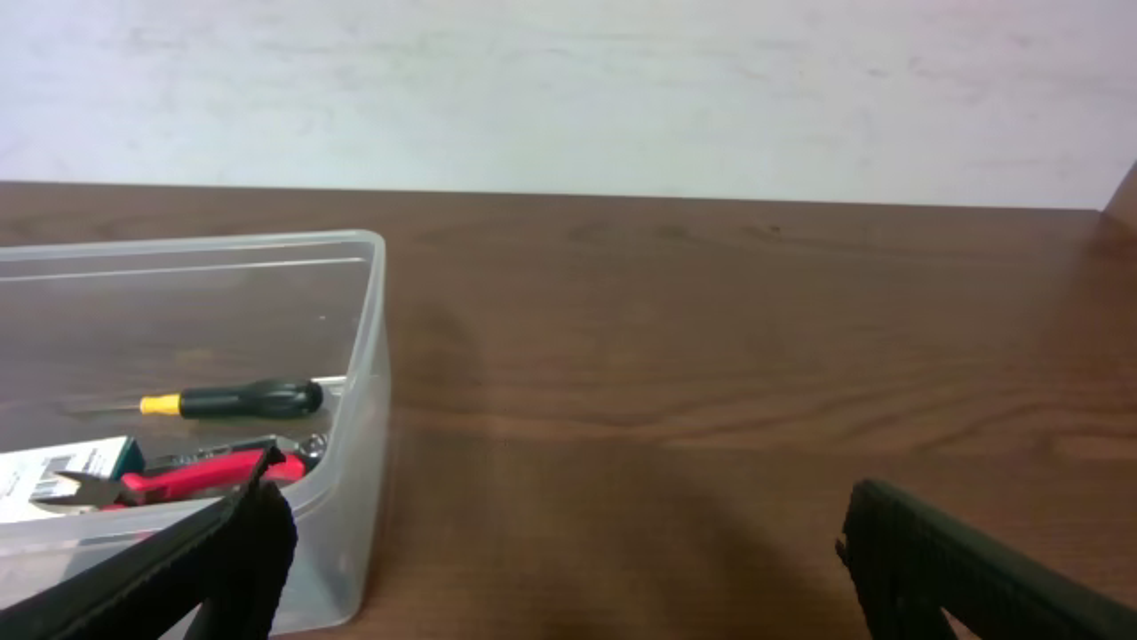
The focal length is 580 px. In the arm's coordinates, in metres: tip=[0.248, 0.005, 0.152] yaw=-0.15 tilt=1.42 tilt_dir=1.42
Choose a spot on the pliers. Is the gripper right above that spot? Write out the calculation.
Pliers: pixel (139, 489)
Spot straight below the gripper: below the image
Offset right in the image ≈ -0.187 m
Offset up in the image ≈ 0.105 m
Image right, in the arm's axes = (cos(yaw), sin(yaw)) = (cos(-0.15), sin(-0.15)) = (0.989, -0.149)
Image up, in the arm's axes = (-sin(yaw), cos(yaw)) = (0.149, 0.989)
Move = offset right × image right + offset up × image up = -0.187 × (0.989, -0.149) + 0.105 × (0.149, 0.989) = (-0.169, 0.132) m
Target = tip + move = (0.248, 0.005) + (-0.169, 0.132) = (0.079, 0.137) m
Distance to move = √((-0.169)² + 0.132²) = 0.214 m
Lined up (within 0.02 m)? 0.214 ≥ 0.02, so no
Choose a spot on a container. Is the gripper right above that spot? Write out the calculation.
Container: pixel (139, 319)
Spot straight below the gripper: below the image
Offset right in the image ≈ -0.242 m
Offset up in the image ≈ 0.206 m
Image right, in the arm's axes = (cos(yaw), sin(yaw)) = (cos(-0.15), sin(-0.15)) = (0.989, -0.149)
Image up, in the arm's axes = (-sin(yaw), cos(yaw)) = (0.149, 0.989)
Move = offset right × image right + offset up × image up = -0.242 × (0.989, -0.149) + 0.206 × (0.149, 0.989) = (-0.209, 0.240) m
Target = tip + move = (0.248, 0.005) + (-0.209, 0.240) = (0.039, 0.245) m
Distance to move = √((-0.209)² + 0.240²) = 0.318 m
Lined up (within 0.02 m)? 0.318 ≥ 0.02, so no
